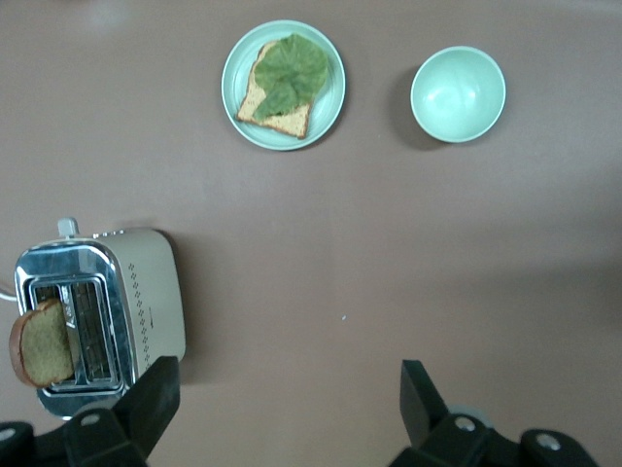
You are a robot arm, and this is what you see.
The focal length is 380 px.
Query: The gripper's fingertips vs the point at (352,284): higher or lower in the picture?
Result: lower
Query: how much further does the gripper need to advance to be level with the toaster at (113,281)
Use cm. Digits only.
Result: 32.5
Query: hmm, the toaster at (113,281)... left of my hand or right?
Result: left
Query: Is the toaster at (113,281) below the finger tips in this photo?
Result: no
